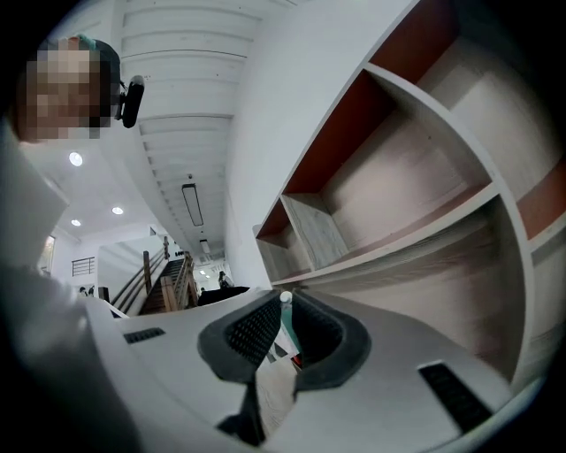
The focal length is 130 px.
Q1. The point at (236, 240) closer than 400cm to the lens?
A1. Yep

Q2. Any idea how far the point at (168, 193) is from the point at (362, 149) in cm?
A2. 273.7cm

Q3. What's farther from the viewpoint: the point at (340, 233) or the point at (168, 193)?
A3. The point at (168, 193)

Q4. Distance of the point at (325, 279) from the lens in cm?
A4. 42.2cm

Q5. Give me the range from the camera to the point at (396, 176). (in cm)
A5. 21.1cm

